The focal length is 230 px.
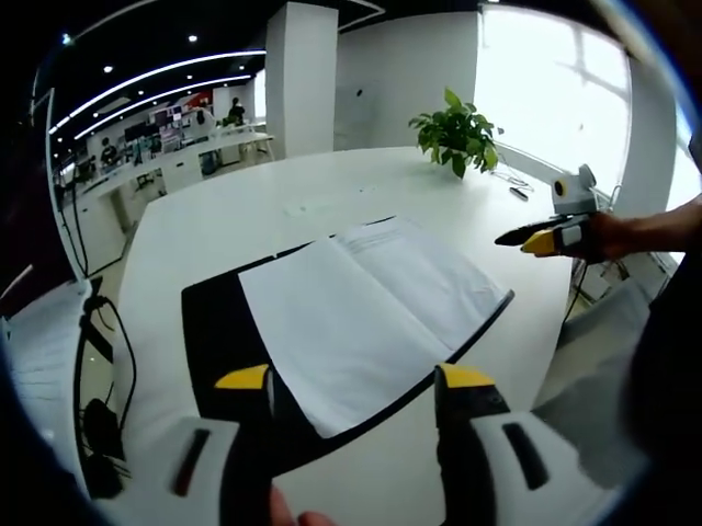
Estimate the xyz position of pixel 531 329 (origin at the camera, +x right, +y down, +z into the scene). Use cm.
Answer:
(28.4, 10.6, 27.7)

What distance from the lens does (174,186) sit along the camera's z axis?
63.21 inches

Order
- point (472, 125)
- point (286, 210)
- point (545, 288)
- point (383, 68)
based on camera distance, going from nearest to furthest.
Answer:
1. point (545, 288)
2. point (286, 210)
3. point (472, 125)
4. point (383, 68)

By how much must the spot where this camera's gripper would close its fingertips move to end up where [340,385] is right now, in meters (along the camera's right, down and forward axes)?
(-0.017, 0.072, 0.107)

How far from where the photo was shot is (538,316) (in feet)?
0.976

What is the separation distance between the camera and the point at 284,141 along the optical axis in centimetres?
244.3

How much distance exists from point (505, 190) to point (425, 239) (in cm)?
74.4

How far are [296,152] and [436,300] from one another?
2.845m

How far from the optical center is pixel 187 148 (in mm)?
2051

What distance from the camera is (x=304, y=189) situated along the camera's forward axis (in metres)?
0.671

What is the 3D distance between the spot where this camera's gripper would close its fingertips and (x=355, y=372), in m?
0.135

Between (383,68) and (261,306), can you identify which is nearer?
(261,306)

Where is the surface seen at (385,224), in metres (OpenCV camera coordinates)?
(0.070, -0.085, 0.495)

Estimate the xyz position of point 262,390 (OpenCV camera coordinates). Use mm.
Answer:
(-38, 53, 80)

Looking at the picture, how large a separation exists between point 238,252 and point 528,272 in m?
0.595

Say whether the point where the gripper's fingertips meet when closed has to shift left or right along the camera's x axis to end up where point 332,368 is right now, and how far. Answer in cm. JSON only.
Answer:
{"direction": "left", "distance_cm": 2.6}

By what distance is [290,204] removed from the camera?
0.577 m

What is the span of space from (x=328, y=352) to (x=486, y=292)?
10.13 inches

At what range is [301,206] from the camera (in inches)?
22.30

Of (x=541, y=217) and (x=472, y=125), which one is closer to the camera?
(x=541, y=217)

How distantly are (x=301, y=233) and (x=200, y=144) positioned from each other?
283.8 centimetres

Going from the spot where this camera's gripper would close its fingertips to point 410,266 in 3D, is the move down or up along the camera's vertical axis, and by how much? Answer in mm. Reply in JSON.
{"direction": "up", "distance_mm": 52}

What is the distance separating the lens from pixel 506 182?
987mm

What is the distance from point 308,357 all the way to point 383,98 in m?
3.261

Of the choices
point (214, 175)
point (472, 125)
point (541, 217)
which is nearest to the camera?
point (541, 217)

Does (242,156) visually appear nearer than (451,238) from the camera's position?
No

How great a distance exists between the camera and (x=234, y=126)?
4010 millimetres
